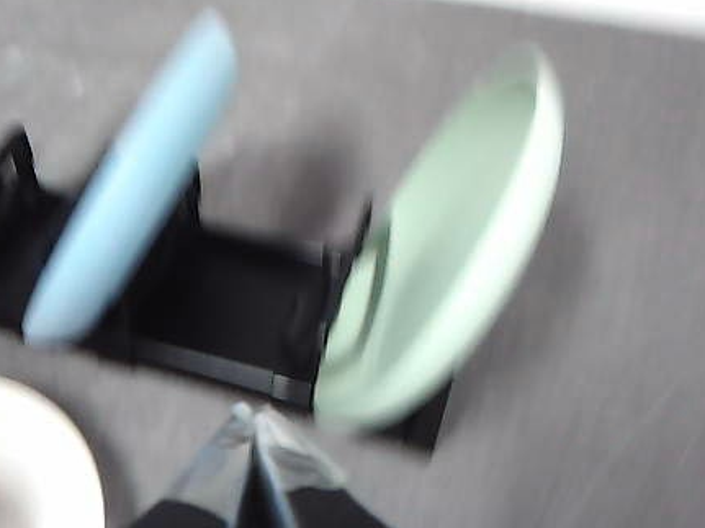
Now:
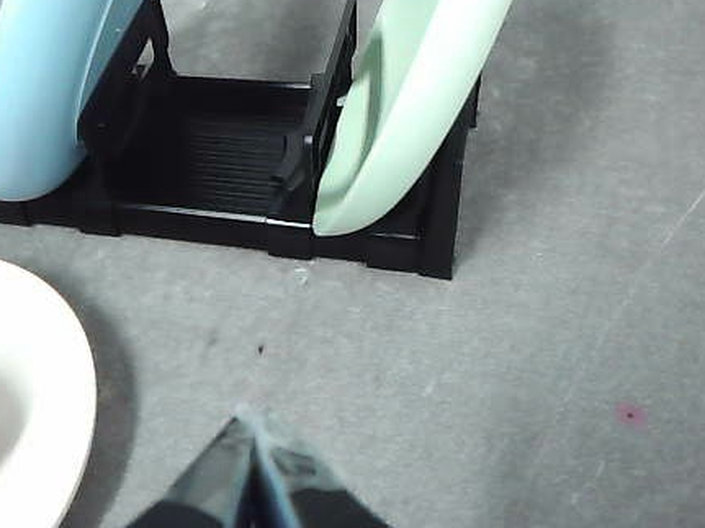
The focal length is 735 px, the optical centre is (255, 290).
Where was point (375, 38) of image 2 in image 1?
[384, 222]
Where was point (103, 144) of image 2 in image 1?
[134, 294]
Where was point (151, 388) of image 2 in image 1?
hidden
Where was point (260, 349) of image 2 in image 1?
hidden
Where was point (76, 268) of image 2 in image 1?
[91, 395]
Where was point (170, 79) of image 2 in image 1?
[196, 224]
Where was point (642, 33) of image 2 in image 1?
[618, 240]
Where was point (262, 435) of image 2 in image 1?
on the gripper
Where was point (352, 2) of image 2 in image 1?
[371, 193]
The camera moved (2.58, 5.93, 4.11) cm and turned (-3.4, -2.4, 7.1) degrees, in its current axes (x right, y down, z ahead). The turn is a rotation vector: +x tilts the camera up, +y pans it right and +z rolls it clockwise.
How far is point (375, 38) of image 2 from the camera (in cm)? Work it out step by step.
In image 1: (384, 222)
Lens distortion: small
Without the rotation = (384, 222) rotated by (3.4, 2.4, -7.1) degrees = (405, 159)
Parallax in y = 159 − 38 = 121 px
Pixels from centre = 159 − 290 = -131 px
Depth = (focal length × move down − pixels from centre × move ahead) / parallax = (735 × 5.93 − (-131) × 4.11) / 121 = (4358.55 − (-538.41)) / 121 = 4896.96 / 121 = 40.5 cm
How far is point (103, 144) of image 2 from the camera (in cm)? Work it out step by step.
In image 1: (134, 294)
Lens distortion: small
Without the rotation = (134, 294) rotated by (3.4, 2.4, -7.1) degrees = (164, 264)
Parallax in y = 264 − 144 = 120 px
Pixels from centre = 264 − 290 = -26 px
Depth = (focal length × move down − pixels from centre × move ahead) / parallax = (735 × 5.93 − (-26) × 4.11) / 120 = (4358.55 − (-106.86)) / 120 = 4465.41 / 120 = 37.2 cm
